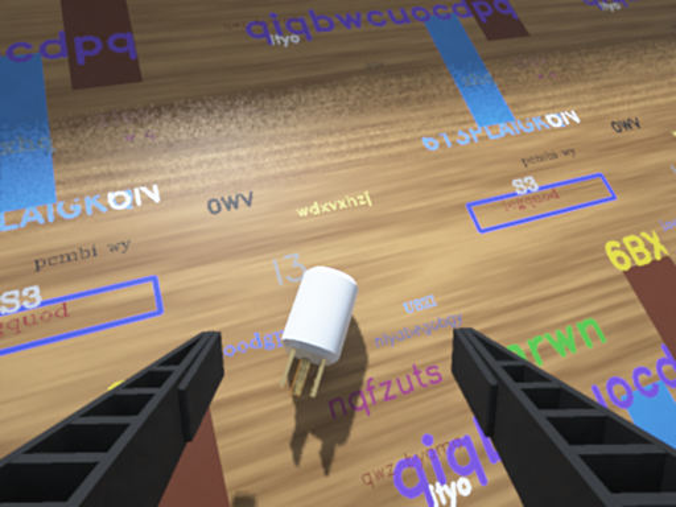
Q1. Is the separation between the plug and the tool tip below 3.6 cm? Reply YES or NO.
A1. YES.

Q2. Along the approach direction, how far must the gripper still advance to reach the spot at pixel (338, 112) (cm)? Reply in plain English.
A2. Along the gripper's pointing direction, the spot at pixel (338, 112) lies ahead of the fingertips by 12.3 cm.

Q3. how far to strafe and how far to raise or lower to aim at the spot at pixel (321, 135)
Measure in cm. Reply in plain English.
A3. To line the gripper up with the spot at pixel (321, 135), it should move 0.8 cm left and 7.7 cm up.

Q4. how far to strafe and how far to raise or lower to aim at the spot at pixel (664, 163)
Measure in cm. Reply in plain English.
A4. You point straight at the spot at pixel (664, 163) after moving 21.1 cm right and 6.1 cm up.

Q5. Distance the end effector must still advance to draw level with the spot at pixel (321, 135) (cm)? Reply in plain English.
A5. Depth-wise, along the approach, the spot at pixel (321, 135) lies in front of the fingers by 11.2 cm.

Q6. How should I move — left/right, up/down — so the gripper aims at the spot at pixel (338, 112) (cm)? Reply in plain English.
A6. The horizontal and vertical correction to target the spot at pixel (338, 112) is 0.1 cm right and 9.0 cm up.

